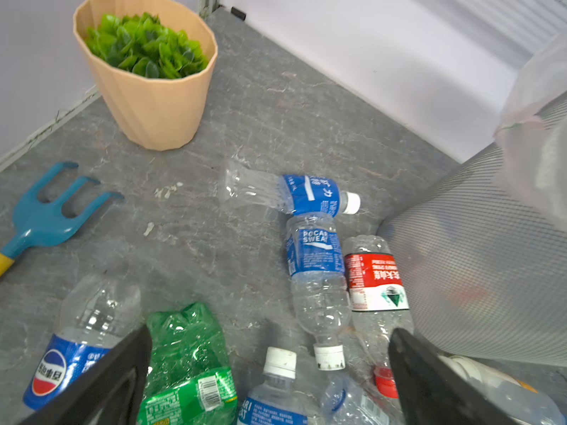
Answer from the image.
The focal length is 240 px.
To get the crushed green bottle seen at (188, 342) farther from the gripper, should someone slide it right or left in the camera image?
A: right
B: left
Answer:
B
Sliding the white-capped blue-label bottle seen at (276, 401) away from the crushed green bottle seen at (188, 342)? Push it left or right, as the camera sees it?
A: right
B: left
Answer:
A
